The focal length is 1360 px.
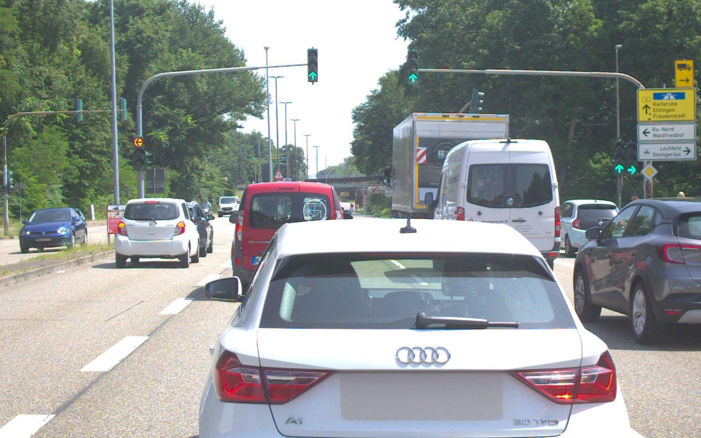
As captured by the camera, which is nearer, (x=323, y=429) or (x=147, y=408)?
(x=323, y=429)

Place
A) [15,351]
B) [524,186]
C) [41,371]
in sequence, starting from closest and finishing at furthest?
[41,371], [15,351], [524,186]

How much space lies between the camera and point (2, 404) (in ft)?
32.6

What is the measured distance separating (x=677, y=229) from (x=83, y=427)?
738cm

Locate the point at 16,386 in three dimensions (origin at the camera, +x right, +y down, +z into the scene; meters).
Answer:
(-2.70, 1.35, 10.93)

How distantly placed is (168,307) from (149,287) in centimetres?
421

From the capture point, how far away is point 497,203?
24.6m

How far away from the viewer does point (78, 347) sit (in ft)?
45.0

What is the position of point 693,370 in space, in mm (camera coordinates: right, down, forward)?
(3088, 1360, 12227)

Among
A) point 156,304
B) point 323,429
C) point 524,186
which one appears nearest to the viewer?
point 323,429

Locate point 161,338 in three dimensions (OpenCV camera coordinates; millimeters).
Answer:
(-2055, 1283, 14703)

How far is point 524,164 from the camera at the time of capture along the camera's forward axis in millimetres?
24790

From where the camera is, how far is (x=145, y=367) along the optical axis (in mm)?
12098

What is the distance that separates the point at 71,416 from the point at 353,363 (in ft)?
16.5

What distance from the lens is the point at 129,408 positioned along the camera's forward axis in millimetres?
9829

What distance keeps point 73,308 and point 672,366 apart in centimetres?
908

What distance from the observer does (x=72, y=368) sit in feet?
39.8

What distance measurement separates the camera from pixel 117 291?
2201 centimetres

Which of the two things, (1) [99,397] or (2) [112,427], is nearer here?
(2) [112,427]

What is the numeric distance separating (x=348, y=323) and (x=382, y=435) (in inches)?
17.6

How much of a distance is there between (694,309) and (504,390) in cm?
917

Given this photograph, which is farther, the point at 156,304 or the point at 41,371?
the point at 156,304

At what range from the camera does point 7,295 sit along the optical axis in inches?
813
